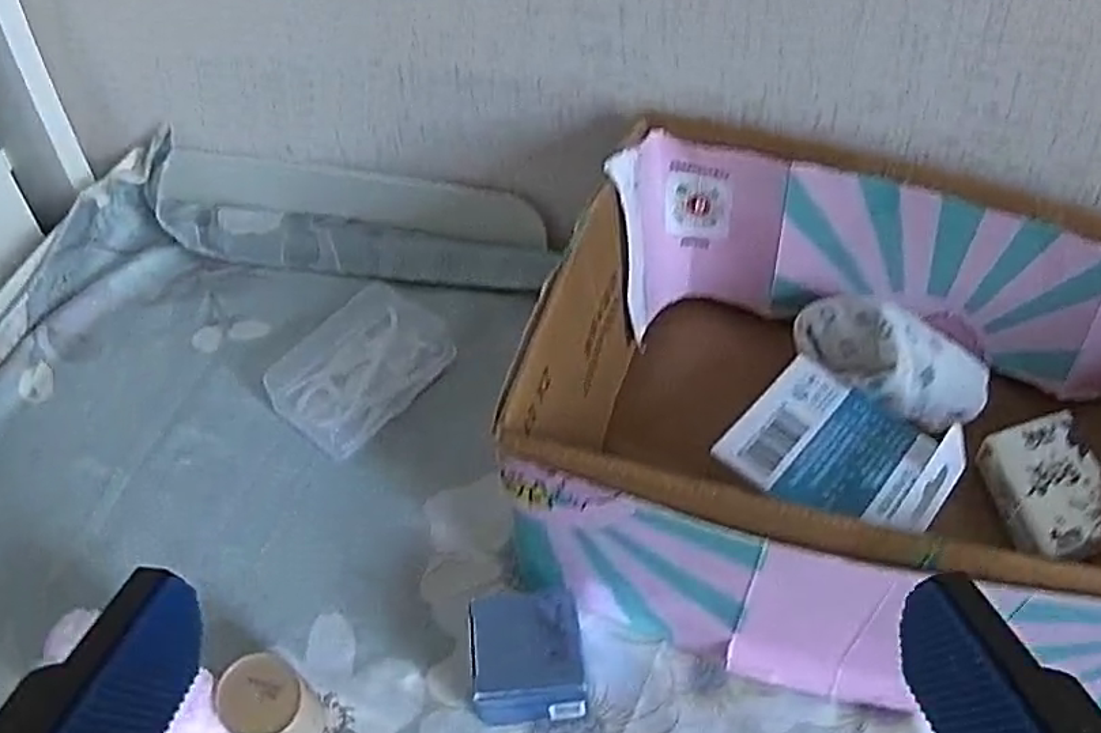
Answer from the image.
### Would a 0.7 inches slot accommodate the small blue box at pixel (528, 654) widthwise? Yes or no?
no

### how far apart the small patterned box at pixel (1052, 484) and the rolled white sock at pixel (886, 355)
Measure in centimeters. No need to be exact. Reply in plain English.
The Euclidean distance from the small patterned box at pixel (1052, 484) to the rolled white sock at pixel (886, 355) measures 9 centimeters.

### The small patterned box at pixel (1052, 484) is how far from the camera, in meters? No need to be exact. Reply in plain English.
From where the picture was taken, the small patterned box at pixel (1052, 484) is about 0.30 meters away.

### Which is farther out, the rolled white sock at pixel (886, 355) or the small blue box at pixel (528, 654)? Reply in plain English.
Between the rolled white sock at pixel (886, 355) and the small blue box at pixel (528, 654), the one lying at greater depth is the rolled white sock.

